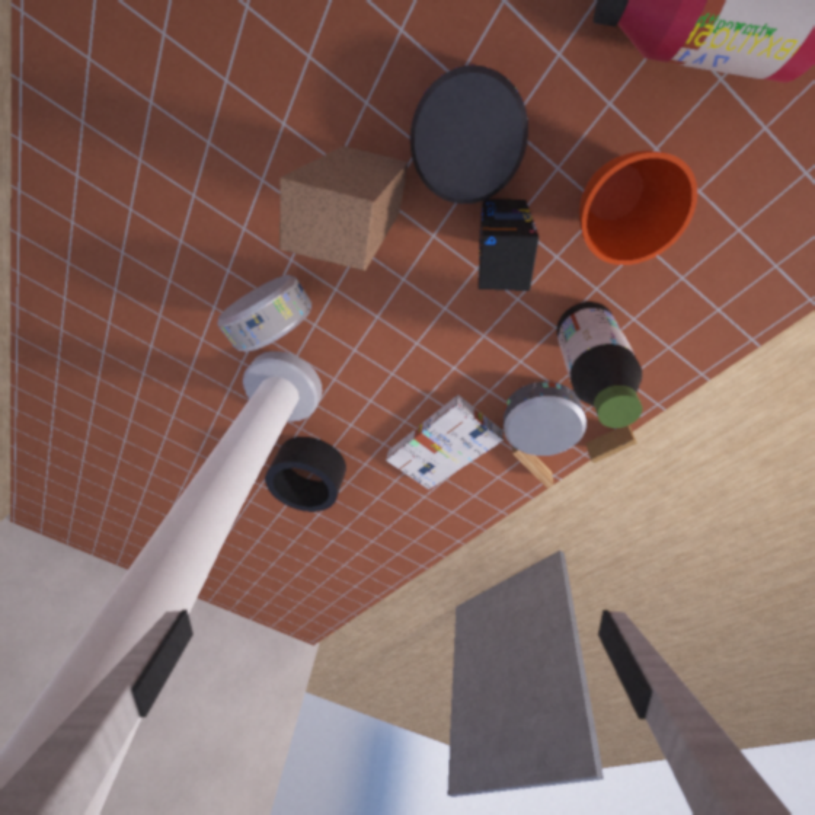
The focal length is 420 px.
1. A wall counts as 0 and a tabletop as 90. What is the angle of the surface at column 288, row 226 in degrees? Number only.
89
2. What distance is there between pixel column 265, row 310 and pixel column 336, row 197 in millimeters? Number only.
154
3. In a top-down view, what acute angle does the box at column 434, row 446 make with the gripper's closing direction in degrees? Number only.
49
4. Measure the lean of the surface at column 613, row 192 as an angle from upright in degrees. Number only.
90
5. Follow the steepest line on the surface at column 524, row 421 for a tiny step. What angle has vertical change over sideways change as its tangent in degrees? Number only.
0
